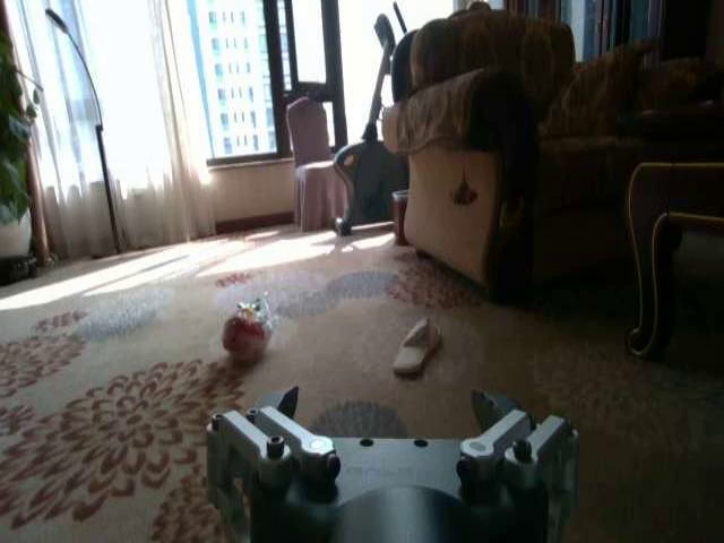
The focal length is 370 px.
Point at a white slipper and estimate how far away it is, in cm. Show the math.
Position in the image: (421, 342)
Opposite edges: (404, 340), (428, 357)
Span in pixels = sqrt((428 - 404)^2 + (357 - 340)^2) = 29 px
Real span ≈ 9.1 cm
Distance = focal length * real span / span in pixels = 370 * 9.1 / 29 = 116.1 cm
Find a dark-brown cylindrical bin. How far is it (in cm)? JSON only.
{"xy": [401, 195], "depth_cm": 236.9}
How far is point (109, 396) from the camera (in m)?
1.103
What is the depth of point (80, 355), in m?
1.370
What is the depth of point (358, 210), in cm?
302.6
